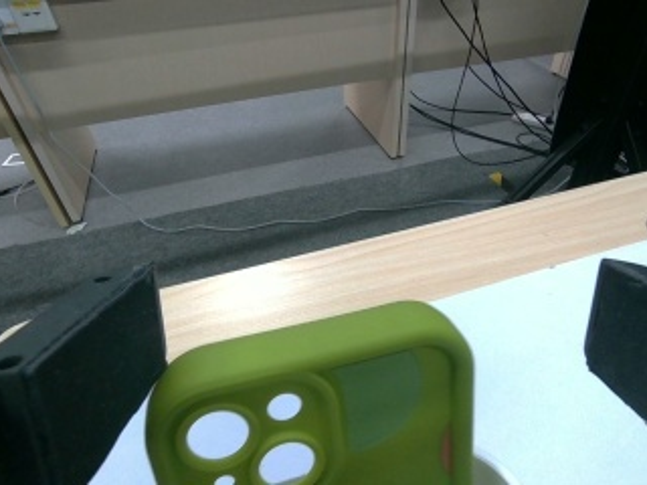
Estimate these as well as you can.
the green phone case at pixel (316, 403) depth (from camera): 0.08 m
Euclidean distance pixel (203, 102) to the green phone case at pixel (316, 403): 1.50 m
depth at pixel (350, 162): 1.77 m
depth of pixel (203, 102): 1.44 m
